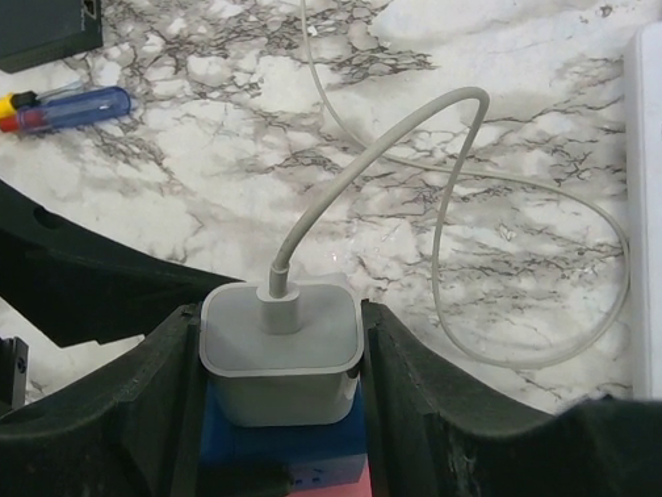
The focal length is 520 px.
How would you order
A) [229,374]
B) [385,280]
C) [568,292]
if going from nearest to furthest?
[229,374], [568,292], [385,280]

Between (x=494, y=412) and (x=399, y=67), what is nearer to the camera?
(x=494, y=412)

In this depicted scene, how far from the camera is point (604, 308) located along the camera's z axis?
0.30 metres

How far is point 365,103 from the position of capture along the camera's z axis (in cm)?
34.8

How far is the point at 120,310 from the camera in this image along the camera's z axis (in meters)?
0.18

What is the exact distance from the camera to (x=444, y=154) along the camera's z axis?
33.2 cm

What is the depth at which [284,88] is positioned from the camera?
1.199 feet

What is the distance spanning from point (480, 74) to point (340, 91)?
9.1 centimetres

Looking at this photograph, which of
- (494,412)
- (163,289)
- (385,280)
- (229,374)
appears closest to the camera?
(494,412)

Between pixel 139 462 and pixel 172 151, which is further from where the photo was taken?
pixel 172 151

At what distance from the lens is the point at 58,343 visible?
0.19 m

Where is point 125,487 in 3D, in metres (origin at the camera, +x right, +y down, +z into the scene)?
(-0.031, 0.036, 0.075)

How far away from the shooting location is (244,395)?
136mm

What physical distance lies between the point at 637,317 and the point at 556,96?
0.14 metres

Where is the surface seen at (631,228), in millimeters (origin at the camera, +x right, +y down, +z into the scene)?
(165, -11, 288)

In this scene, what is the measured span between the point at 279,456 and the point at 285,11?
0.32 metres

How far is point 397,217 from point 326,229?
4.8 cm

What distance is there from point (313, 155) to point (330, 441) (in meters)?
0.23

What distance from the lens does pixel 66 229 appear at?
0.16m

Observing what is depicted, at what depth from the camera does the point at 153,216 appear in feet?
1.26

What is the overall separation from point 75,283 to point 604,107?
0.30 meters

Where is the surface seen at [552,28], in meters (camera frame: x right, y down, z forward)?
(0.136, -0.136, 0.321)

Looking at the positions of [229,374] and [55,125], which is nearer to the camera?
[229,374]
